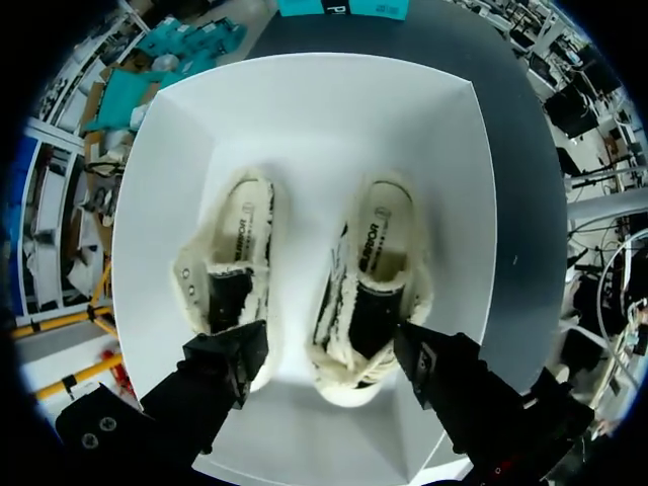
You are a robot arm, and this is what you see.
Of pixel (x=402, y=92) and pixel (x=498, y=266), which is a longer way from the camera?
pixel (x=498, y=266)
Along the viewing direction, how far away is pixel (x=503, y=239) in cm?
approximately 23.5 cm
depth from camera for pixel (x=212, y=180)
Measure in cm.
approximately 25.0 cm
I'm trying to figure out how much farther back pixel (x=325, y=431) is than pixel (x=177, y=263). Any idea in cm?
approximately 3.2 cm
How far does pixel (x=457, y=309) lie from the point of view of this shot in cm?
approximately 14.0 cm
